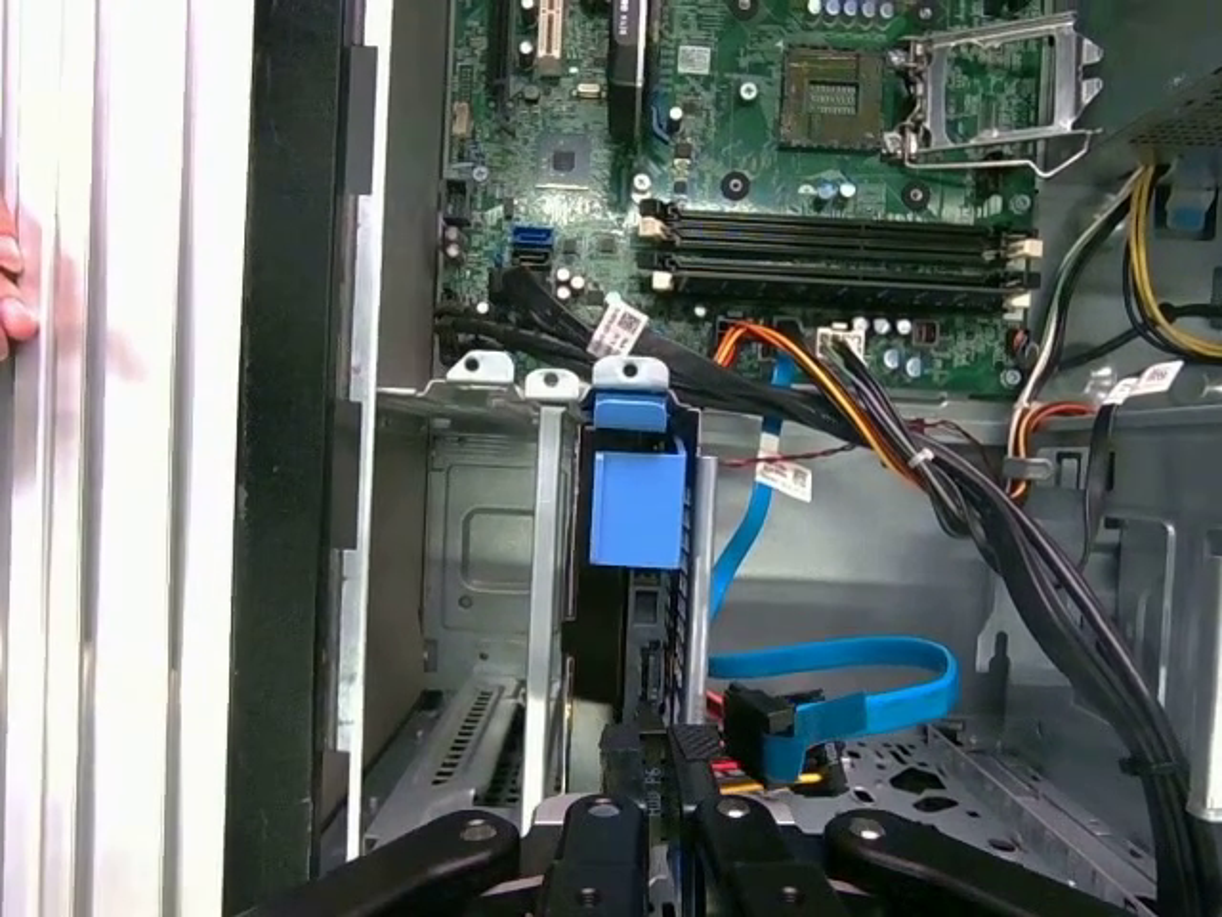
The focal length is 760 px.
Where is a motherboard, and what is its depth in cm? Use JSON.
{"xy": [690, 157], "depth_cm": 31.2}
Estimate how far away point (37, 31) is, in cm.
33.1
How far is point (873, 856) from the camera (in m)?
0.10
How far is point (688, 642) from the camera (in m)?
0.19
